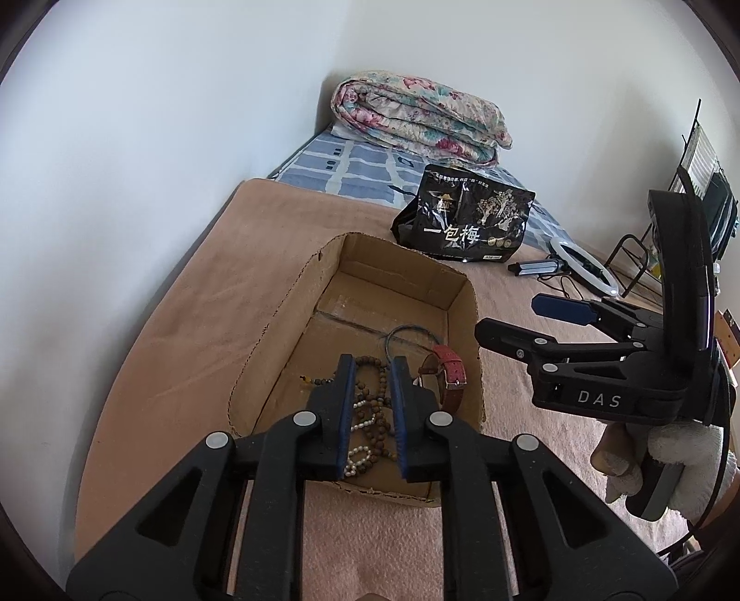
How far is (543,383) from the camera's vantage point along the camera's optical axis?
0.104 metres

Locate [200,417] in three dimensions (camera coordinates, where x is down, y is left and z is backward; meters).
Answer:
(0.106, 0.144, -0.192)

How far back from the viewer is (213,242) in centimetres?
35.2

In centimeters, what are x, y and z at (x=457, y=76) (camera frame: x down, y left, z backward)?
(-114.0, -45.9, -114.1)

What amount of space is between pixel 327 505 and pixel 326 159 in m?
0.820

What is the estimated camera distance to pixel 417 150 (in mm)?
1024

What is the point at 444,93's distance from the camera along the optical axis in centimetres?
85.9

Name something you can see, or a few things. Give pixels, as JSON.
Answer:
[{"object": "pale pearl-like chain", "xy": [360, 425]}]

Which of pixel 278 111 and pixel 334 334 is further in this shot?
pixel 278 111

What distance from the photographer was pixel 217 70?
248 mm

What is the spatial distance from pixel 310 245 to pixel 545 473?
388 millimetres

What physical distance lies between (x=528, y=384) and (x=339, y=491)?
254mm

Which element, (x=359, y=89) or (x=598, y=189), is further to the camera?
(x=598, y=189)

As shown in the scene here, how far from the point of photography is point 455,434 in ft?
0.229

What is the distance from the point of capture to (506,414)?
10.43 inches

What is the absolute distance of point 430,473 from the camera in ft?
0.212

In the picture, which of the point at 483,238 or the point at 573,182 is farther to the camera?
the point at 573,182

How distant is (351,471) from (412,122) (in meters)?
1.114
